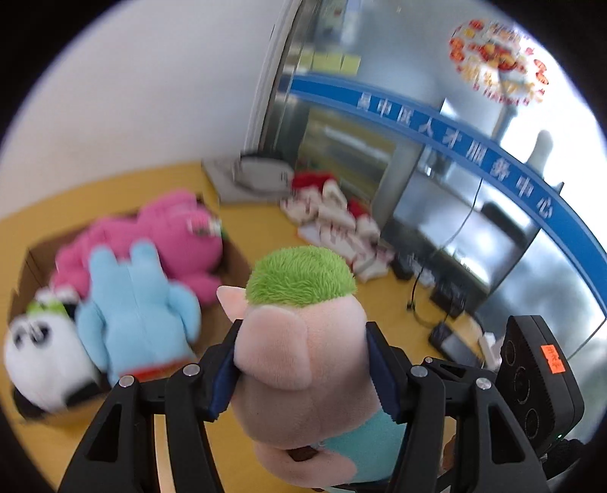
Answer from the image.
Which one is closer up, the surface at column 245, row 103 or the surface at column 141, row 333?
The surface at column 141, row 333 is nearer.
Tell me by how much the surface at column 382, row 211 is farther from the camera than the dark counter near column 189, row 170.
This image doesn't seem to have a dark counter in it.
Find the distance between the pig and the camera.
9 cm, roughly.
Of the surface at column 144, row 219 and the surface at column 389, row 94, which one is farther from the camera?
It would be the surface at column 389, row 94.
